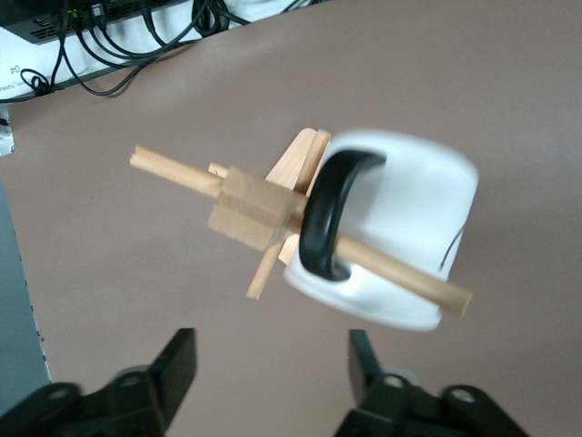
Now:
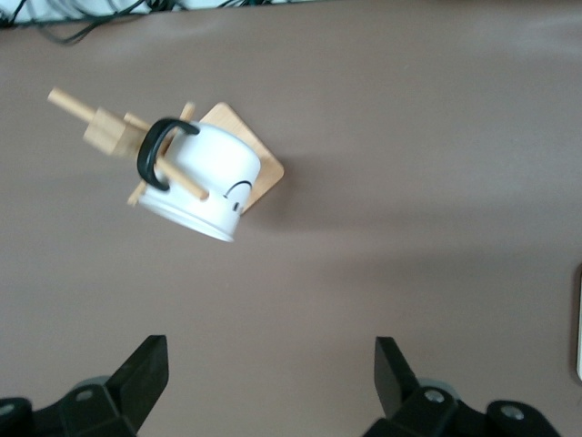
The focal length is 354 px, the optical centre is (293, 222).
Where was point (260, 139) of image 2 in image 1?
hidden
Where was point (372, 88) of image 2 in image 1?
[502, 71]
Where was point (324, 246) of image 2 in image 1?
[471, 288]
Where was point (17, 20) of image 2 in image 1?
[57, 80]
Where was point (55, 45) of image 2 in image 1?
[100, 99]
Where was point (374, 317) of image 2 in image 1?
[562, 377]
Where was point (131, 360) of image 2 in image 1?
on the gripper
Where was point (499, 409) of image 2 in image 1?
on the gripper
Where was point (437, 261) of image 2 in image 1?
out of view
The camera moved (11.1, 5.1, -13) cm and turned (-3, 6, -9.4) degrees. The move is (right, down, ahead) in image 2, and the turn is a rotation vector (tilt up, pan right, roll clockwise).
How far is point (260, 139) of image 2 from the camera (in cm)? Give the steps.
Match in image 1: hidden, so can't triangulate
Depth ≈ 58.9 cm
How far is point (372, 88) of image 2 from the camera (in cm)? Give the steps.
Match in image 1: (502, 71)
Lens distortion: small
Corrected for the turn = (502, 71) rotated by (3, -6, 9.4) degrees = (481, 90)
Parallax in x = 481 − 372 = 109 px
Pixels from centre = 481 − 293 = 188 px
Depth = (focal length × move right − pixels from centre × move ahead) / parallax = (354 × 11.1 − 188 × (-13)) / 109 = (3929.4 − (-2444)) / 109 = 6373.4 / 109 = 58.5 cm
